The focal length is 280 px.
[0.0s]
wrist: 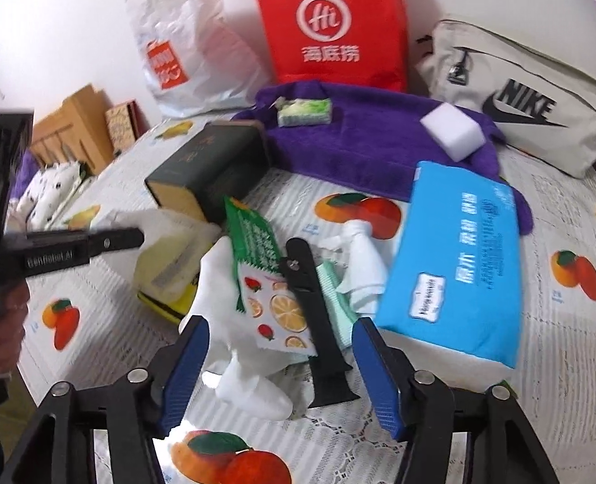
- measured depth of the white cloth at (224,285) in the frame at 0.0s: 6.0 in
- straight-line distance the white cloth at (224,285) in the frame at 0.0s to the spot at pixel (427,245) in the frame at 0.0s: 4.8 in
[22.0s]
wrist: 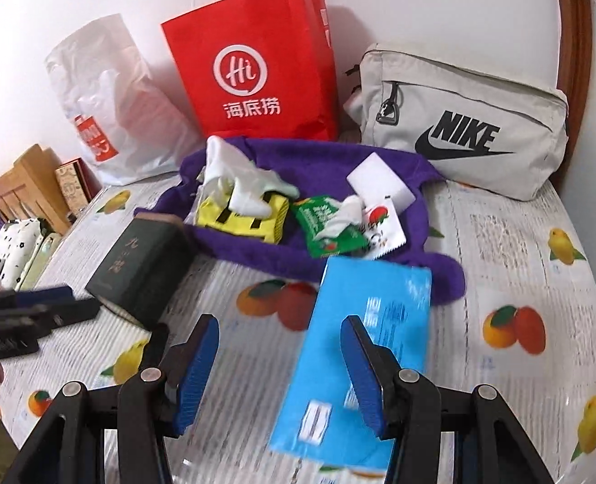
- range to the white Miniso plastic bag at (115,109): 13.2 in
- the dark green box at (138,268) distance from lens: 9.6 in
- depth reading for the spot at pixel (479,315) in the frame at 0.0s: 4.7 in
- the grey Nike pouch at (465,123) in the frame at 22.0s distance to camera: 11.5 in
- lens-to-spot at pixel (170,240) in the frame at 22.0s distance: 10.9 in
